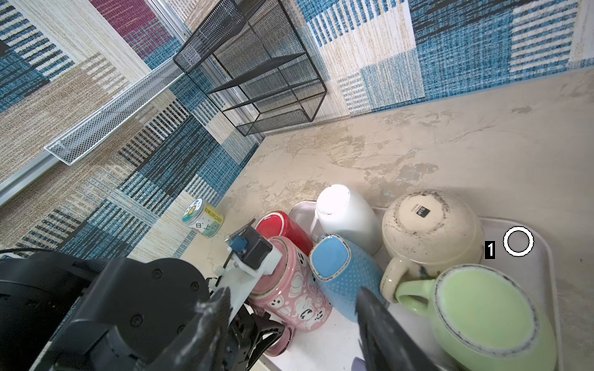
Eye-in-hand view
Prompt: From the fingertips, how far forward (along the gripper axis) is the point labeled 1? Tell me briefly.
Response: About 0.128 metres, forward only.

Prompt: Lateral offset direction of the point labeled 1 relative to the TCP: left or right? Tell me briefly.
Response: Right, that's it.

